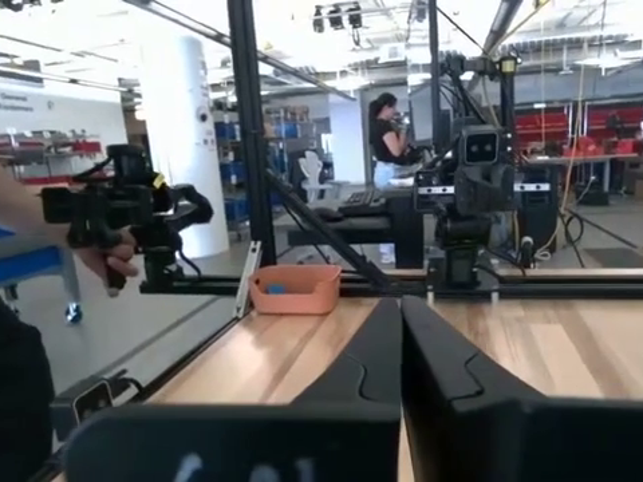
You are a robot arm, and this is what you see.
The surface at (268, 336) sits 0.66 m from the camera.
The camera's distance to the surface at (119, 110) comes out to 5.31 m.
The actual distance between the surface at (119, 110) and the surface at (268, 336) is close to 5.46 m.
Of the surface at (489, 186) and the surface at (319, 87), the one farther from the camera is the surface at (319, 87).
Relative to the camera, the surface at (610, 56) sits at a depth of 4.54 m.
The camera is separated from the surface at (582, 169) by 4.84 m.
Looking through the camera, the surface at (630, 190) is about 4.77 m away.
